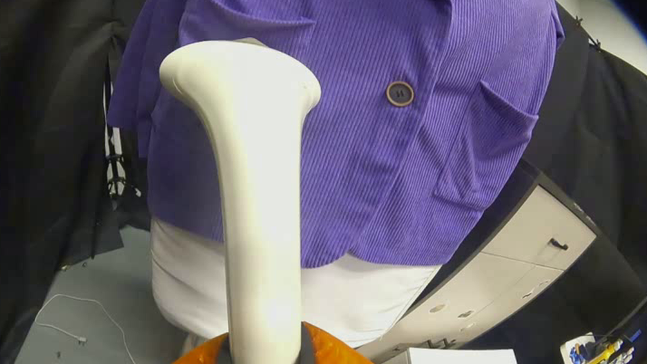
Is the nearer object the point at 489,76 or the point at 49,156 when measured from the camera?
the point at 489,76

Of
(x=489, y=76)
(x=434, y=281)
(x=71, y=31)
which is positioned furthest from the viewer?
(x=71, y=31)

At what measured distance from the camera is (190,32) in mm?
191

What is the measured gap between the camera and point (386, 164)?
25.3 centimetres

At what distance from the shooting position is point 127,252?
1.09 metres

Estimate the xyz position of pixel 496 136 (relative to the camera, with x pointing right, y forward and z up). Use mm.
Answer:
(192, 282, 62)

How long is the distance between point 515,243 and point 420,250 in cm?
25.8

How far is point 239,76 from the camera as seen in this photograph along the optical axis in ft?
0.39

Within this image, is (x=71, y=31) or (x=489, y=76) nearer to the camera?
(x=489, y=76)

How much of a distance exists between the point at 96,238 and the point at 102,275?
7.83 inches

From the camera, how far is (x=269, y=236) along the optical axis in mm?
109

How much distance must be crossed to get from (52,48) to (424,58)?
38.48 inches

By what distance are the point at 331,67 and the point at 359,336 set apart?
1.278 ft

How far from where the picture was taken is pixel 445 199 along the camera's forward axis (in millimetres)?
301

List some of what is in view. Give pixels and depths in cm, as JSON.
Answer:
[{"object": "white mannequin", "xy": [189, 287], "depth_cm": 27.9}, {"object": "white garment steamer", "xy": [254, 222], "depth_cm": 10.9}, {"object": "purple corduroy jacket", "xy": [370, 77], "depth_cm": 23.1}]

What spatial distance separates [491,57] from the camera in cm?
24.3

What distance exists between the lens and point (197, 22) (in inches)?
7.35

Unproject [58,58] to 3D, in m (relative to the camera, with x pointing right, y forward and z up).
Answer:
(-0.761, 0.551, 0.483)
